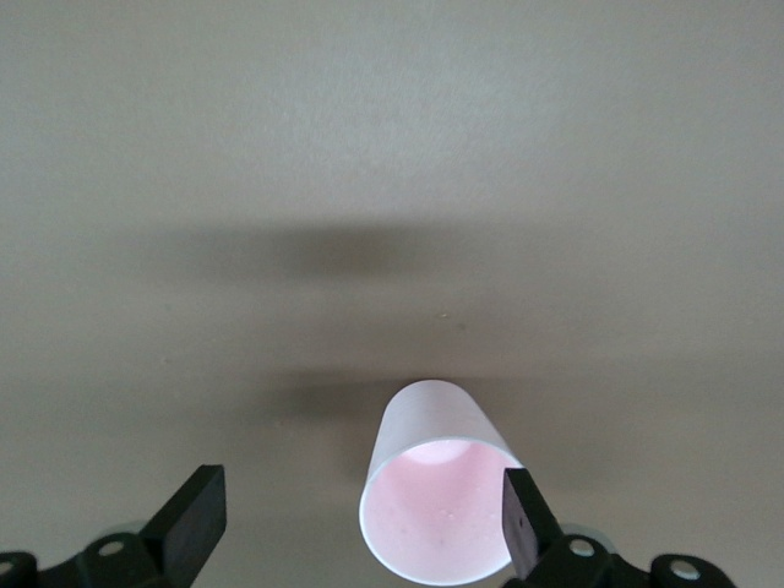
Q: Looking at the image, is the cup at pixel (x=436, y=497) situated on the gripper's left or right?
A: Right
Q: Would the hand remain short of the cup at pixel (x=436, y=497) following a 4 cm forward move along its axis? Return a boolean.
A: True
